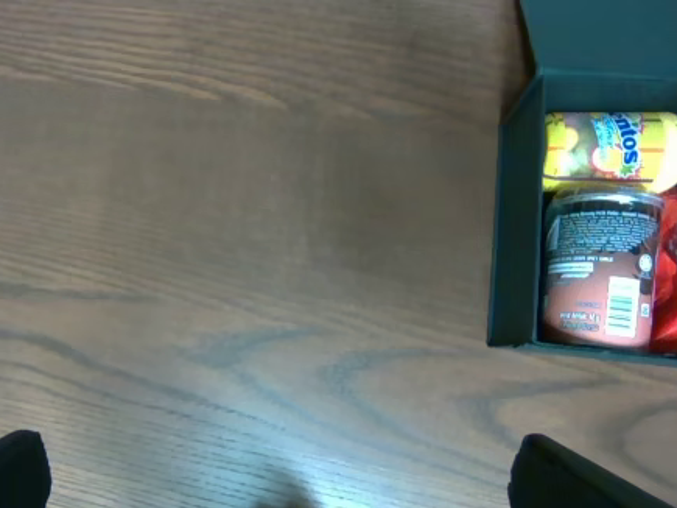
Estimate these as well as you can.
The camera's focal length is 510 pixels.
So is the can at column 601, row 220 left of the fingers, or right of them? -> Right
Would moving the gripper 10 centimetres in its pointing direction leave it still before the can at column 601, row 220? (Y/N) -> Y
